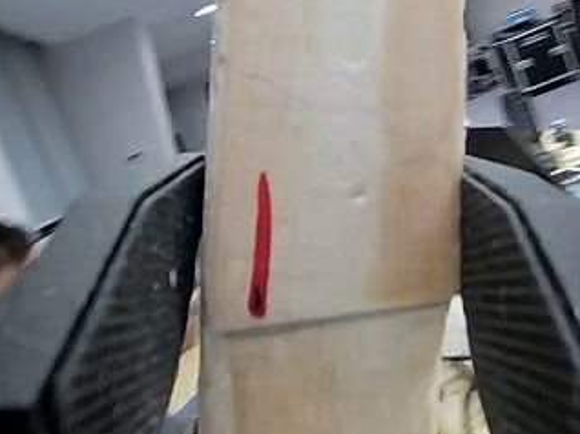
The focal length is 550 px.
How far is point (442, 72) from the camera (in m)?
0.085
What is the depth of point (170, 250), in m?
0.077
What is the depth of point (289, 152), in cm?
8.0
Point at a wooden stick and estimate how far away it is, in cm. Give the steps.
Location: (334, 157)
Edge pixels: (215, 106), (462, 115)
Size in the image = √((462 - 215)² + (115 - 106)²) = 247 px
Real size ≈ 3.8 cm
Depth = focal length · real size / size in the image = 550 · 3.8 / 247 = 8.5 cm
